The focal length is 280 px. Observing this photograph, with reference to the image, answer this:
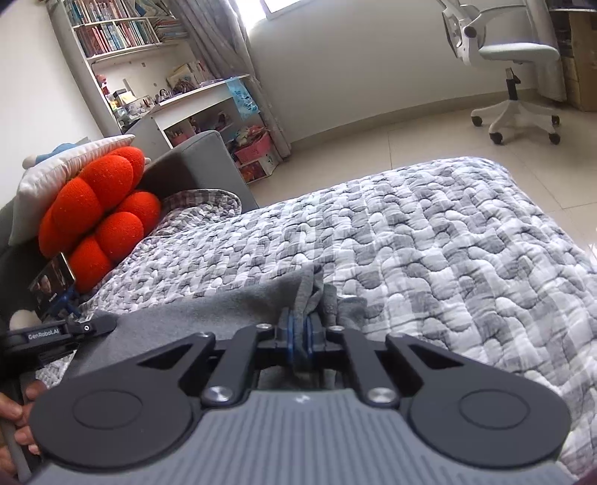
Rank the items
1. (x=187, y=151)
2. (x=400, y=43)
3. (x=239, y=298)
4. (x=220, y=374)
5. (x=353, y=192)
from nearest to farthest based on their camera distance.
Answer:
(x=220, y=374)
(x=239, y=298)
(x=353, y=192)
(x=187, y=151)
(x=400, y=43)

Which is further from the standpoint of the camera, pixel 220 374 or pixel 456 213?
pixel 456 213

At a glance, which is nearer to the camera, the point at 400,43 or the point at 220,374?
the point at 220,374

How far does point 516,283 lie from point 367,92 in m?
1.982

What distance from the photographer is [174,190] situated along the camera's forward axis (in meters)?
0.682

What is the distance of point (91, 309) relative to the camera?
15.87 inches

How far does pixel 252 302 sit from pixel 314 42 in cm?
204.1

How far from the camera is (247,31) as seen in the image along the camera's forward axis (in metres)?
1.578

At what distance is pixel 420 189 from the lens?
25.0 cm

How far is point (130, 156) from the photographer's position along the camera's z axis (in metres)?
0.582

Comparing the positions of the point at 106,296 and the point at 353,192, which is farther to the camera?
the point at 106,296

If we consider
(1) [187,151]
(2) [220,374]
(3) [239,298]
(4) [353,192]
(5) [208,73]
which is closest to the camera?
(2) [220,374]

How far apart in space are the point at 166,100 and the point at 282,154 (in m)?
1.116

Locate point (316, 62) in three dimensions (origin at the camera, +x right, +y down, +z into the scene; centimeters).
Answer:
(12.1, -132.2, 166.1)

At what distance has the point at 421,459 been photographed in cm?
3.5

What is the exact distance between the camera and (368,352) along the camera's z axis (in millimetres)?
78

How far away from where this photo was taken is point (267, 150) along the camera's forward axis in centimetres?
193.7

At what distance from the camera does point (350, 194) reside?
0.304 metres

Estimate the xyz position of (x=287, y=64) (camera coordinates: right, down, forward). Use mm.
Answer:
(-86, -1337, 1705)

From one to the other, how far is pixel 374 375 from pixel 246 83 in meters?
2.098

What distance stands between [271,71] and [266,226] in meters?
1.930

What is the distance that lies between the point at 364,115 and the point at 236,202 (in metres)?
1.590

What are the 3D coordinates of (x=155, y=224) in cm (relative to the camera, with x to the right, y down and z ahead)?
(-35.9, -5.9, 62.4)
